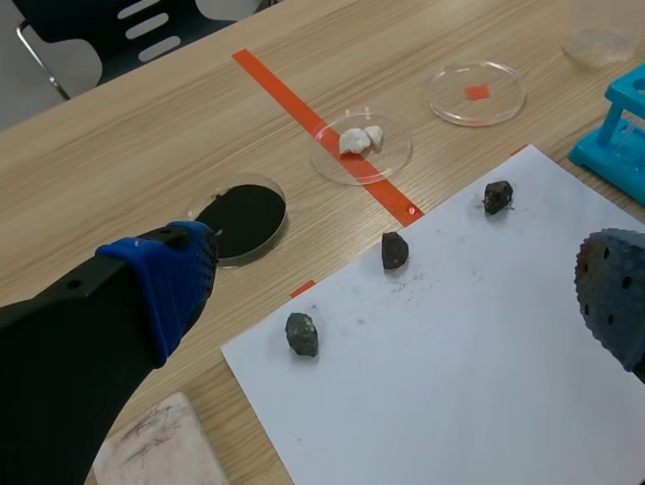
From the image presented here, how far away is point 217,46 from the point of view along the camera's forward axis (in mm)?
555

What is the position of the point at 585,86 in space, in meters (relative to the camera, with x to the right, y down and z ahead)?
(0.247, -0.147, 0.416)

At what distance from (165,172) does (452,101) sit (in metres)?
0.279

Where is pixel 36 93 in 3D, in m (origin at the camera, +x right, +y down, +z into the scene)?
(-0.665, -0.348, 1.095)

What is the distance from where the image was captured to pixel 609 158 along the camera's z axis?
34.3 cm

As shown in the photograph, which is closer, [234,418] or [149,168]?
[234,418]

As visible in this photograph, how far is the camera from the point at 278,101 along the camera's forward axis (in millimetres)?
475

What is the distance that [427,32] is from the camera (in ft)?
1.656

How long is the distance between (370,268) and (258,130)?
197 mm

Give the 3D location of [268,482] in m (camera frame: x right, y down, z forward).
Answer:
(-0.031, 0.138, 0.265)

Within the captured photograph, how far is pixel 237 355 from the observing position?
0.314m

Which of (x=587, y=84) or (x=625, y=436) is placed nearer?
(x=625, y=436)

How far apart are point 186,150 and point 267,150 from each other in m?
0.082

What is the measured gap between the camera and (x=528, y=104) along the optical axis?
1.354ft

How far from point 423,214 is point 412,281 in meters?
0.061

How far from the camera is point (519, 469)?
24.8cm

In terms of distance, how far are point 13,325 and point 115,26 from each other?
1.185 meters

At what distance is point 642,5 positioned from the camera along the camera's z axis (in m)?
0.384

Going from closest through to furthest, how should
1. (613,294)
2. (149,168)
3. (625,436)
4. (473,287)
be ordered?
1. (613,294)
2. (625,436)
3. (473,287)
4. (149,168)

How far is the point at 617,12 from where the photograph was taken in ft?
1.292

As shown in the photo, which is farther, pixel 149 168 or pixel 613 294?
pixel 149 168

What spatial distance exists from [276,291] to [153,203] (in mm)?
155

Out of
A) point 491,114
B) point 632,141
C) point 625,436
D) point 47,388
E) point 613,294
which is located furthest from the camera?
point 491,114
